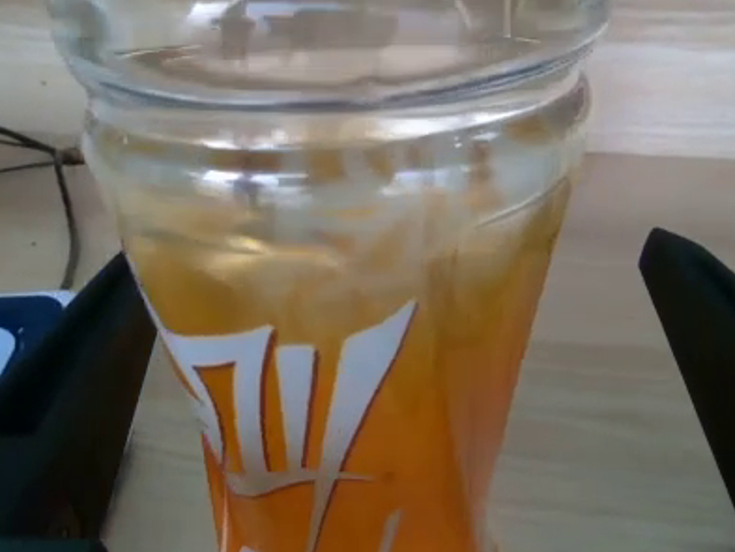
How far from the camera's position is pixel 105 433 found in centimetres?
9.1

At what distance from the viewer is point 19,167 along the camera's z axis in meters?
0.48

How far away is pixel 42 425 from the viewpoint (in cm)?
7.8

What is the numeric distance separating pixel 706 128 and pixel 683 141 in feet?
0.05

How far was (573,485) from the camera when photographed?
0.22 m

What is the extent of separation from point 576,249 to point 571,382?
110mm

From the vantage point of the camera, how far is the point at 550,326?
29.1 cm

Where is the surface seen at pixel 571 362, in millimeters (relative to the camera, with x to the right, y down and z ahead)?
(90, 38, 270)

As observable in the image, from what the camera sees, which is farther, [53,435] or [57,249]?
[57,249]

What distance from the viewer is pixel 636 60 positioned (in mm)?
413

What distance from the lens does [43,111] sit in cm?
54.2

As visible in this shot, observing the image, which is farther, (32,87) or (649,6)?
(32,87)

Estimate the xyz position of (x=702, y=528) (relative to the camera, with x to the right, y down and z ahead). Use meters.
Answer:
(0.110, 0.083, 0.200)

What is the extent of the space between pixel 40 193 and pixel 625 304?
0.39 metres

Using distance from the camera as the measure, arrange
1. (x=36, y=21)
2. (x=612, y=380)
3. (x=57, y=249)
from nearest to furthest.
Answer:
1. (x=612, y=380)
2. (x=57, y=249)
3. (x=36, y=21)

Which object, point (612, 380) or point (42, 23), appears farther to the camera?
point (42, 23)

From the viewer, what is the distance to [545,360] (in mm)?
272

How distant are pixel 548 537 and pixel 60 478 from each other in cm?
17.0

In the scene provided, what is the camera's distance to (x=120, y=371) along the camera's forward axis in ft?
0.32

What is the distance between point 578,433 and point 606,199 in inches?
7.96

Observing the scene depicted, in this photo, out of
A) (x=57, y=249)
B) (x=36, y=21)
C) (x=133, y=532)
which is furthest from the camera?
(x=36, y=21)

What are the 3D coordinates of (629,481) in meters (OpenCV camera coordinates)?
(0.093, 0.073, 0.217)

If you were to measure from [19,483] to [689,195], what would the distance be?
1.342ft
